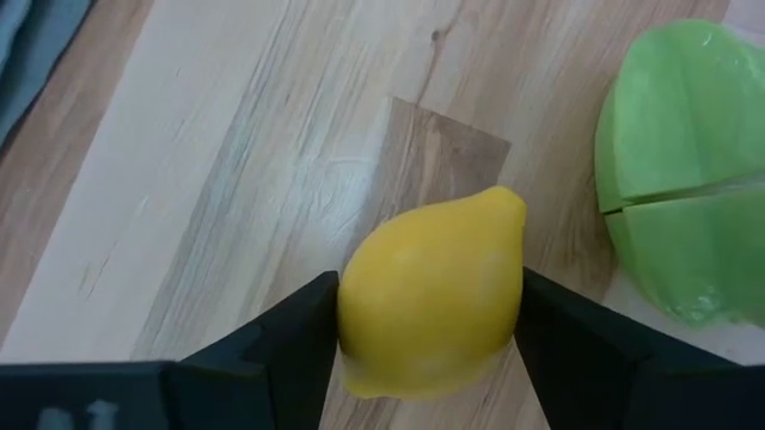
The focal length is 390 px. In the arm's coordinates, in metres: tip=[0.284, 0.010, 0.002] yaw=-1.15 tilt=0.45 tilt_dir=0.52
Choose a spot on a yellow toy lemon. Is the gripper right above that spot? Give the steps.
Yellow toy lemon: pixel (428, 296)
Where the gripper would land: (421, 286)
Gap right in the picture: about 0.000 m
Gap up in the picture: about 0.000 m
Picture right, in the arm's axes = (cos(yaw), sin(yaw)) = (cos(-1.15), sin(-1.15)) = (0.408, -0.913)
Picture up, in the arm's axes = (-sin(yaw), cos(yaw)) = (0.913, 0.408)
Move = gap right * picture right + gap up * picture up = 0.000 * (0.408, -0.913) + 0.000 * (0.913, 0.408) = (0.000, 0.000) m
Target = tip + move = (0.284, 0.010) + (0.000, 0.000) = (0.284, 0.010) m
Length of the move = sqrt(0.000^2 + 0.000^2) = 0.000 m
Lined up (within 0.02 m)? 0.000 < 0.02, so yes
